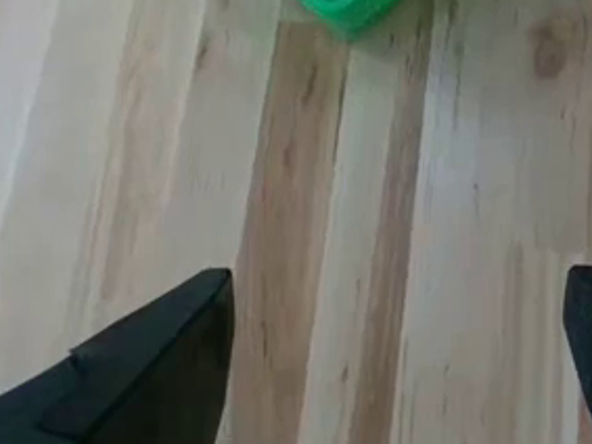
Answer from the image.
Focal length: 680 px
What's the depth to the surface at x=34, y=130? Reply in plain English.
The depth is 39.5 centimetres.
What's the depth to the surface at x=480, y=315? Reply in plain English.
The depth is 33.4 centimetres.
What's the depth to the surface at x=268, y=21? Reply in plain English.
The depth is 38.7 centimetres.
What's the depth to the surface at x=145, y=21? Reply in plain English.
The depth is 39.9 centimetres.
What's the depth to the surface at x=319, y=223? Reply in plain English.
The depth is 35.8 centimetres.
